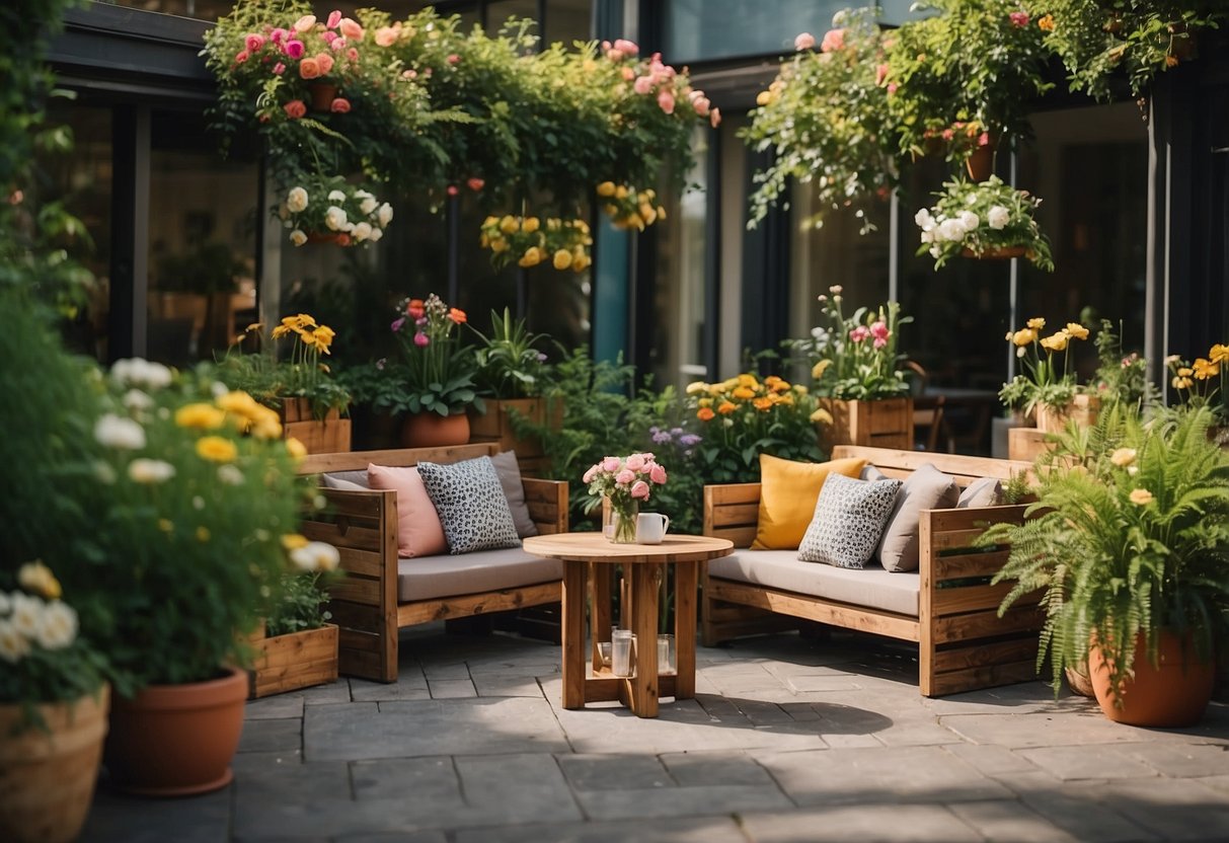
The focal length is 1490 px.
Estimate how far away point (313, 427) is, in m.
6.641
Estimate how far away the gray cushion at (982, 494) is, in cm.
605.5
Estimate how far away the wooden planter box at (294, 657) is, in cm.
562.9
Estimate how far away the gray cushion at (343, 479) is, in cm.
635.9
